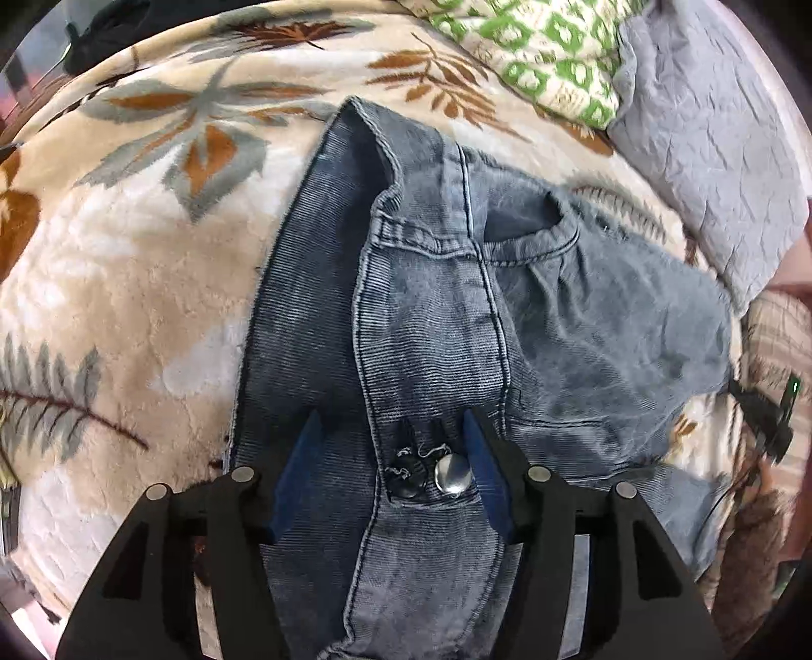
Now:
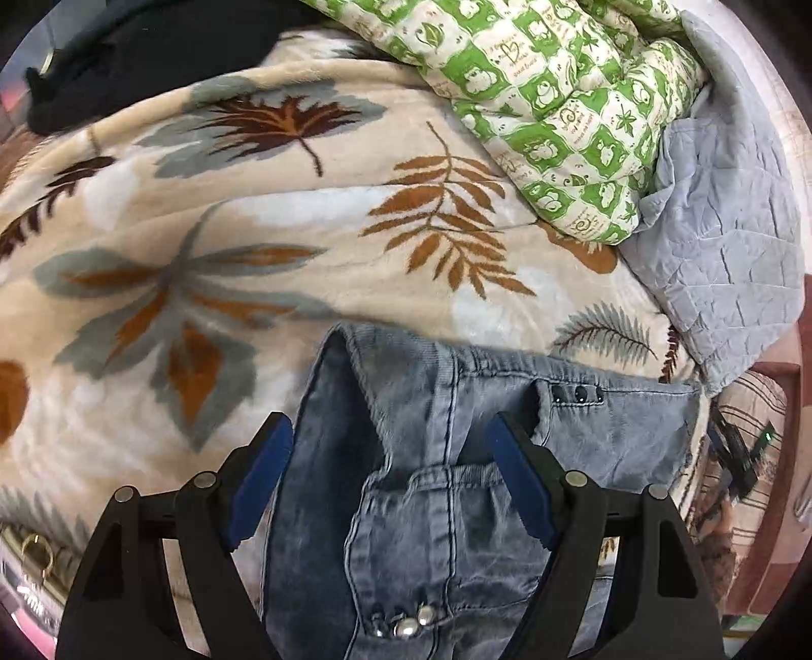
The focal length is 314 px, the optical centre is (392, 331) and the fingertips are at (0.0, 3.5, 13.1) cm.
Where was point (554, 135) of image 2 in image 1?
[515, 21]
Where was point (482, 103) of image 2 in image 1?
[452, 10]
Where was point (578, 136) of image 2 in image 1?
[535, 20]
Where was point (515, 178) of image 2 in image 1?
[493, 65]
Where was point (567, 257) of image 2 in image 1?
[560, 131]
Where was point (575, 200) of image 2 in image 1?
[550, 76]
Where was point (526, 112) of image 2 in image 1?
[489, 13]
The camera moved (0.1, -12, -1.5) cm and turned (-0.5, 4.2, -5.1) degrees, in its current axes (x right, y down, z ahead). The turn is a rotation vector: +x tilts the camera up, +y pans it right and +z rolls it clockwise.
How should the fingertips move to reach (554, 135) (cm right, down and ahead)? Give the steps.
Same point in image 1: (515, 21)
Lens distortion: too large to triangulate
Depth by eye ≈ 17.9 cm
Right of the camera ≈ 12.2 cm
Down from the camera ≈ -14.8 cm
From the fingertips = (right, down, depth) − fingertips = (12.2, -14.8, 17.9) − (0.0, 3.5, 13.1) = (12.2, -18.3, 4.8) cm
Between the fingers? no
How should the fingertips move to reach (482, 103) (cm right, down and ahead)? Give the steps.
Same point in image 1: (452, 10)
Lens distortion: too large to triangulate
Depth by eye ≈ 18.6 cm
Right of the camera ≈ 6.9 cm
Down from the camera ≈ -17.5 cm
From the fingertips = (right, down, depth) − fingertips = (6.9, -17.5, 18.6) − (0.0, 3.5, 13.1) = (6.9, -21.0, 5.5) cm
Between the fingers? no
